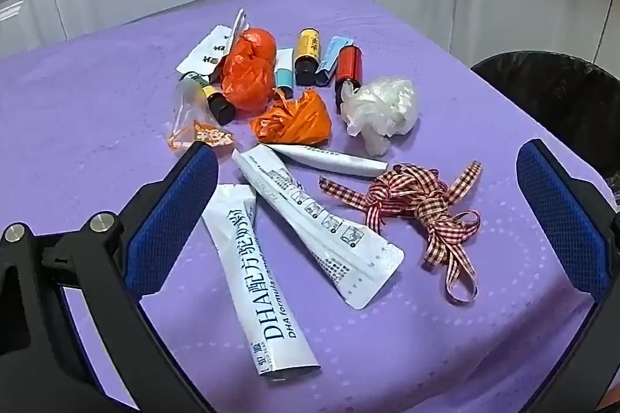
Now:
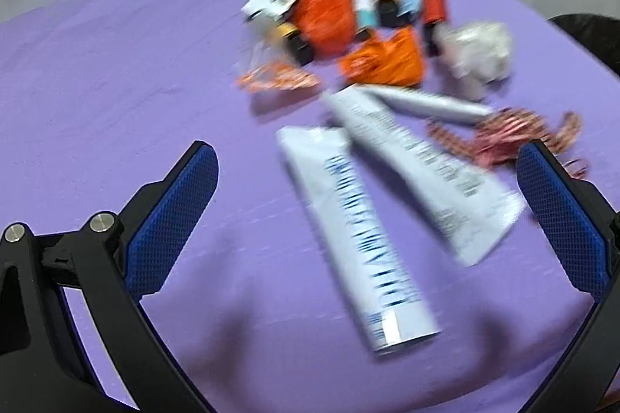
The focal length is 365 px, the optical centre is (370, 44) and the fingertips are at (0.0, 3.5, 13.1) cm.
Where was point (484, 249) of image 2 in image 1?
[369, 294]
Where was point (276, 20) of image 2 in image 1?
[202, 81]
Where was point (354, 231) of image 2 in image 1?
[246, 274]
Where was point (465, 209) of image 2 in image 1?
[349, 258]
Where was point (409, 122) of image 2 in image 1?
[306, 178]
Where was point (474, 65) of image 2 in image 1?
[367, 124]
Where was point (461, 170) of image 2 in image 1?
[344, 224]
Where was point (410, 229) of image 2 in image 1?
[305, 275]
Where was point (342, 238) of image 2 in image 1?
[237, 280]
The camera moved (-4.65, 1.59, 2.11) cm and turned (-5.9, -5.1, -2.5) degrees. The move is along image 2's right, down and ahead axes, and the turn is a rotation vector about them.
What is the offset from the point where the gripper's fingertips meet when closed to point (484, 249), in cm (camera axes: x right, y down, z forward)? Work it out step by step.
In image 1: (369, 294)
Lens distortion: too large to triangulate
Depth by eye ≈ 15.1 cm
Right of the camera ≈ 5.6 cm
Down from the camera ≈ 10.0 cm
From the fingertips = (right, down, depth) − fingertips = (5.6, 10.0, 15.1) − (0.0, 3.5, 13.1) = (5.6, 6.5, 2.0) cm
Between the fingers? no
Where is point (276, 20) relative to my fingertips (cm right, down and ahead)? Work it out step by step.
In image 1: (202, 81)
Lens distortion: too large to triangulate
Depth by eye ≈ 28.6 cm
Right of the camera = (x − centre x) × depth ÷ focal length = (276 − 370) × 28.6 ÷ 365 = -7.4 cm
Down from the camera = (y − centre y) × depth ÷ focal length = (20 − 44) × 28.6 ÷ 365 = -1.9 cm
From the fingertips = (right, down, depth) − fingertips = (-7.4, -1.9, 28.6) − (0.0, 3.5, 13.1) = (-7.4, -5.4, 15.5) cm
Between the fingers? no
